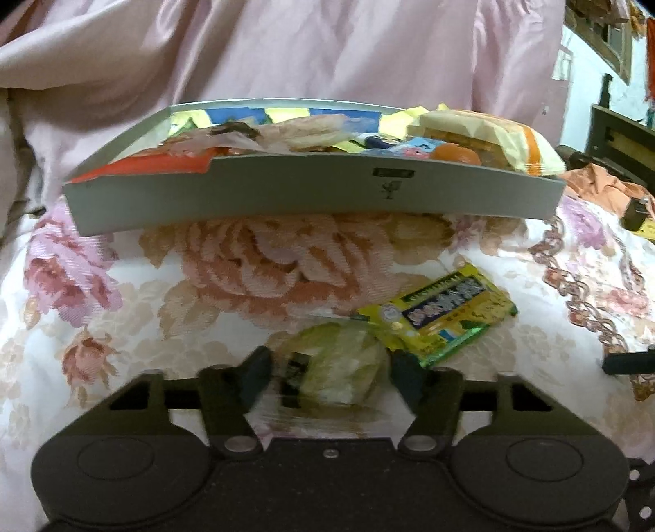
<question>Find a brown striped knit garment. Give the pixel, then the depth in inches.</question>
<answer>not in this picture</answer>
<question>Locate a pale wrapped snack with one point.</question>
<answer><339, 368></answer>
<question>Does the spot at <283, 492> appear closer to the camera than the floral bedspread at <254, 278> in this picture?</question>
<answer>yes</answer>
